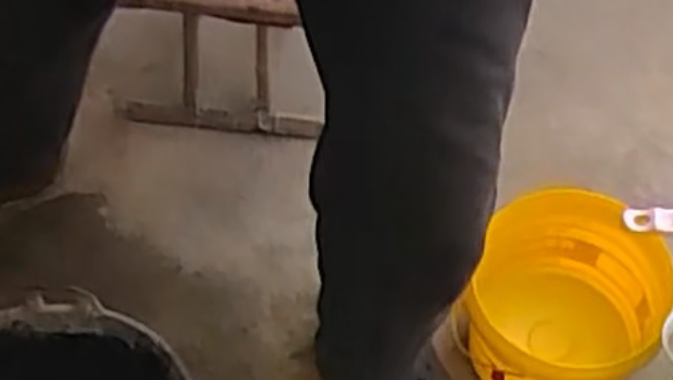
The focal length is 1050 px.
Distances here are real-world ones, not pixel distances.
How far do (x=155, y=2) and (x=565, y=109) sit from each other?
24.55 inches

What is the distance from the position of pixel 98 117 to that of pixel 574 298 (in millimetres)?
693

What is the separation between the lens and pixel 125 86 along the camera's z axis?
1.58 metres

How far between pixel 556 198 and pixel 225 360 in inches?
17.89

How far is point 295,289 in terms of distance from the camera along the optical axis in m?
1.36

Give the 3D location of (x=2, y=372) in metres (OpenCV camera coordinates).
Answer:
(-0.382, 0.209, 1.187)

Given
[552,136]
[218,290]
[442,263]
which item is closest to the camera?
[442,263]

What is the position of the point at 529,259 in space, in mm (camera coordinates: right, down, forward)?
(240, 87, 1293)

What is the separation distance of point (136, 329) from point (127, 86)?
513 mm

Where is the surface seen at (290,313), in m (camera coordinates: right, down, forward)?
(-0.060, 0.159, 1.339)

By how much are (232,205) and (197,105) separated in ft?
0.49

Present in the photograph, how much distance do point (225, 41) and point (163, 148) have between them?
0.560 ft

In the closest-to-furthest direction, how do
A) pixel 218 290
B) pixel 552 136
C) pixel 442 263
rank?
1. pixel 442 263
2. pixel 218 290
3. pixel 552 136

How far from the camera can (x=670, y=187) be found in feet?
4.81

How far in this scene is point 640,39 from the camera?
5.326 feet

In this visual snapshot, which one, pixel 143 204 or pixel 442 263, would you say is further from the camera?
pixel 143 204

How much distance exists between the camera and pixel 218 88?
146.8cm

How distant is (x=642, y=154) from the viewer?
1505 millimetres

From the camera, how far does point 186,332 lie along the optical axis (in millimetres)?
1328

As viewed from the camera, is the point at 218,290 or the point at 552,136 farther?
the point at 552,136

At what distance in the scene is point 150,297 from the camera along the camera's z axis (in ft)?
4.47

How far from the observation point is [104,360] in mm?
1218
